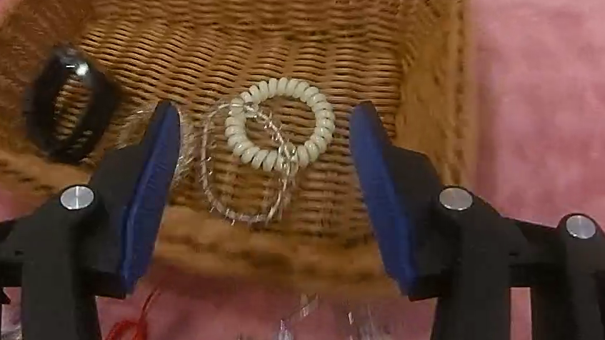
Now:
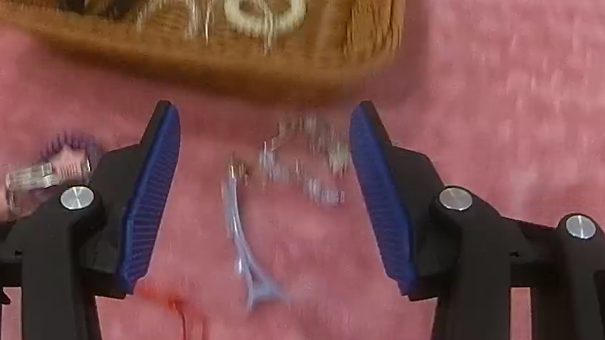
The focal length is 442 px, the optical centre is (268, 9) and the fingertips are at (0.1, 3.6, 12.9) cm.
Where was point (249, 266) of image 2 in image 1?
out of view
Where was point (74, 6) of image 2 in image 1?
[43, 115]
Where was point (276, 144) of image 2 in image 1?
[296, 323]
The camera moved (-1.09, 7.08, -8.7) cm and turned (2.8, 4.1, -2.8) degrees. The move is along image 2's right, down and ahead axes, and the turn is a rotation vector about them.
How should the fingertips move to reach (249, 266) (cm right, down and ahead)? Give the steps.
Same point in image 1: out of view, so can't triangulate
Estimated depth ~ 18.7 cm
Right of the camera ~ -0.9 cm
Down from the camera ~ 12.4 cm
From the fingertips = (right, down, depth) - fingertips = (-0.9, 12.4, 18.7) - (0.1, 3.6, 12.9) = (-1.0, 8.8, 5.8) cm
Between the fingers? no
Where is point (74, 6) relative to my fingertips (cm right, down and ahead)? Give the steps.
Same point in image 1: (43, 115)
Lens distortion: too large to triangulate
Estimated depth ~ 30.9 cm
Right of the camera ~ -14.5 cm
Down from the camera ~ -0.2 cm
From the fingertips = (right, down, depth) - fingertips = (-14.5, -0.2, 30.9) - (0.1, 3.6, 12.9) = (-14.6, -3.8, 18.0) cm
Between the fingers? no
